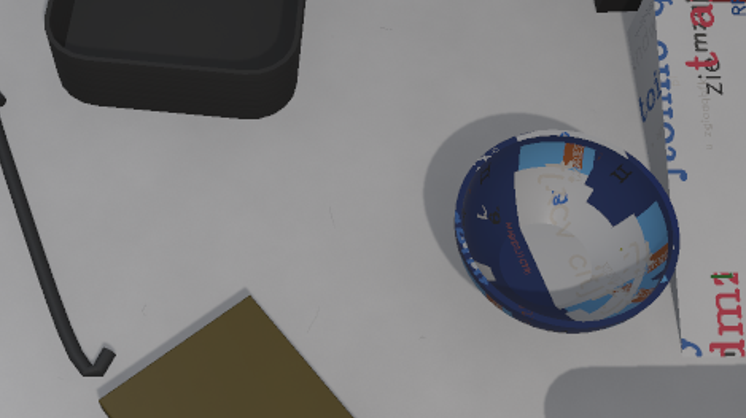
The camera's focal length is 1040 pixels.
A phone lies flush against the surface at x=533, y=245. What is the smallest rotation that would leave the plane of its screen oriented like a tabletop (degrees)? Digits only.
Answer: 0
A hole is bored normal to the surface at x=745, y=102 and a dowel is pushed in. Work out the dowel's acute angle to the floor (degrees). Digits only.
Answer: 78
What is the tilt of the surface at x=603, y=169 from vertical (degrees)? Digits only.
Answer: 22
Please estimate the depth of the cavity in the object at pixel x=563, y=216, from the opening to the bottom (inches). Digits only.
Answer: 1.3
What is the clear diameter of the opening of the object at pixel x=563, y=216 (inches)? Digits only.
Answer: 3.1
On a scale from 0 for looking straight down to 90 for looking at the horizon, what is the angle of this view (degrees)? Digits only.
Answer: 30
